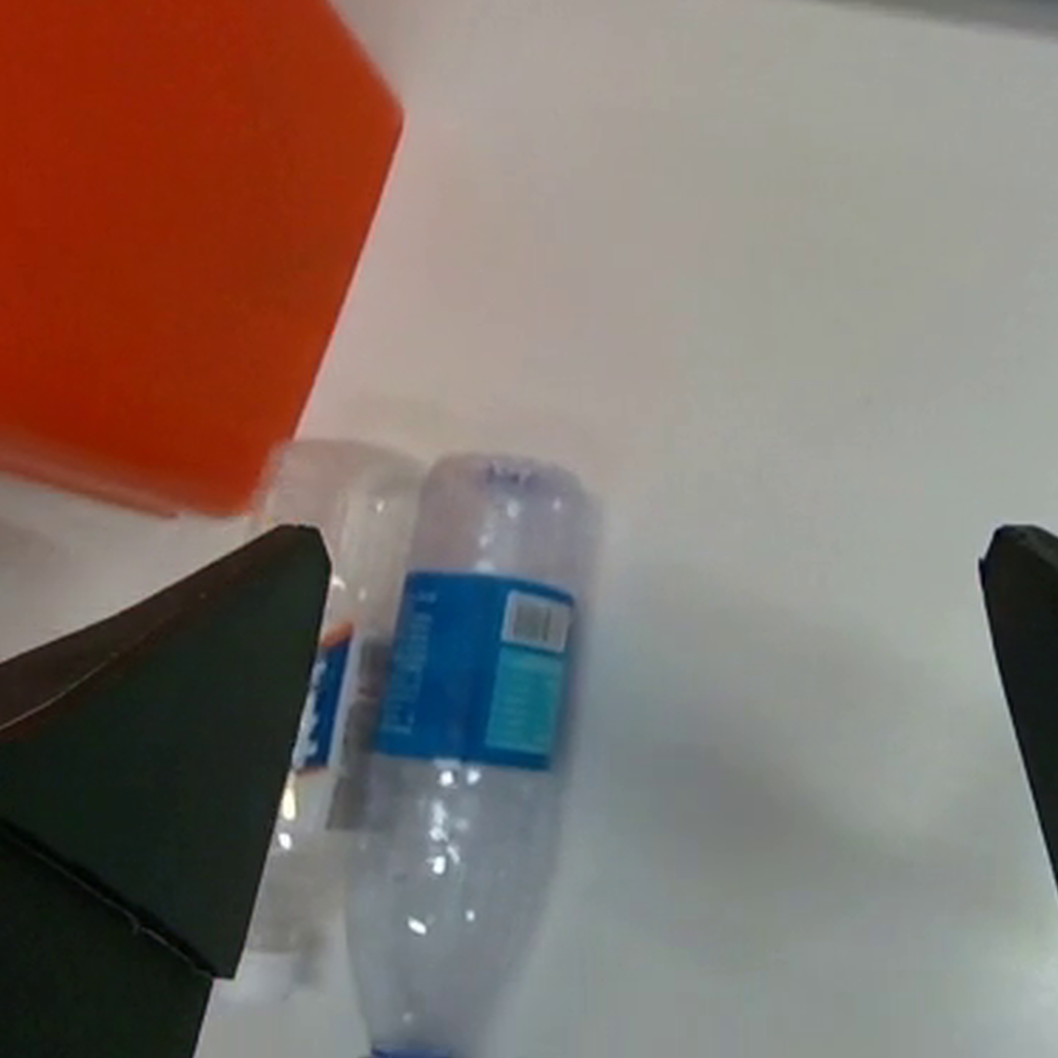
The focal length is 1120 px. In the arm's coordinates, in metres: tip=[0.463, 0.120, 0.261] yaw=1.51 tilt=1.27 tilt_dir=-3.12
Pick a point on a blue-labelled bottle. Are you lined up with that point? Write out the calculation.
Blue-labelled bottle: pixel (469, 778)
Spot straight below the gripper: (864, 748)
Offset right in the picture ~ -0.126 m
Offset up in the picture ~ -0.011 m
Picture right, in the arm's axes = (cos(yaw), sin(yaw)) = (cos(1.51), sin(1.51)) = (0.061, 0.998)
Picture up, in the arm's axes = (-sin(yaw), cos(yaw)) = (-0.998, 0.061)
Move = offset right * picture right + offset up * picture up = -0.126 * (0.061, 0.998) + (-0.011) * (-0.998, 0.061) = (0.003, -0.126) m
Goal = tip + move = (0.463, 0.120) + (0.003, -0.126) = (0.466, -0.006) m
Length of the move = sqrt(0.003**2 + (-0.126)**2) = 0.126 m
Lined up (within 0.02 m)? 0.126 >= 0.02, so no
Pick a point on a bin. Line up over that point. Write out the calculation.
Bin: pixel (4, 126)
Spot straight below the gripper: (864, 748)
Offset right in the picture ~ -0.221 m
Offset up in the picture ~ 0.166 m
Picture right, in the arm's axes = (cos(yaw), sin(yaw)) = (cos(1.51), sin(1.51)) = (0.061, 0.998)
Picture up, in the arm's axes = (-sin(yaw), cos(yaw)) = (-0.998, 0.061)
Move = offset right * picture right + offset up * picture up = -0.221 * (0.061, 0.998) + 0.166 * (-0.998, 0.061) = (-0.179, -0.210) m
Goal = tip + move = (0.463, 0.120) + (-0.179, -0.210) = (0.284, -0.090) m
Length of the move = sqrt((-0.179)**2 + (-0.210)**2) = 0.276 m
Already lined up (within 0.02 m)? 0.276 >= 0.02, so no
